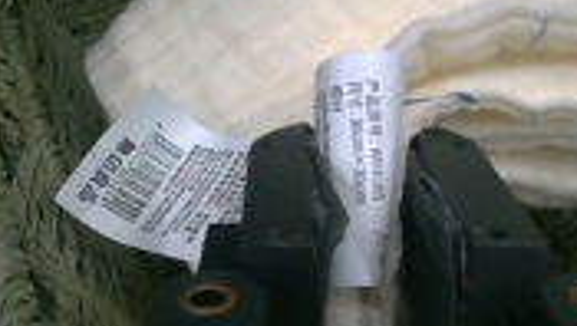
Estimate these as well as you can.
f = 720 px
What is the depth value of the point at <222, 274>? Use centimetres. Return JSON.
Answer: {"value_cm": 7.5}
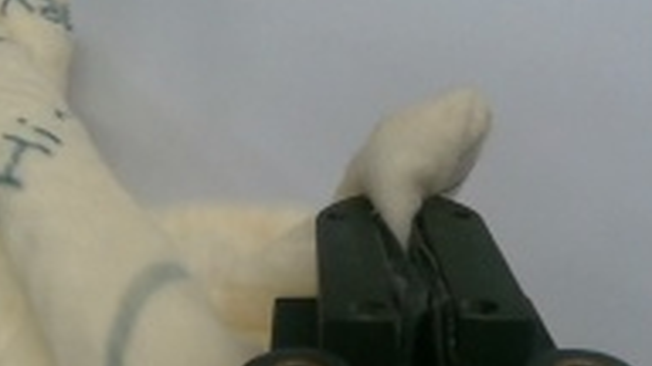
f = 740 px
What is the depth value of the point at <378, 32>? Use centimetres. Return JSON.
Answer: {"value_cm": 20.6}
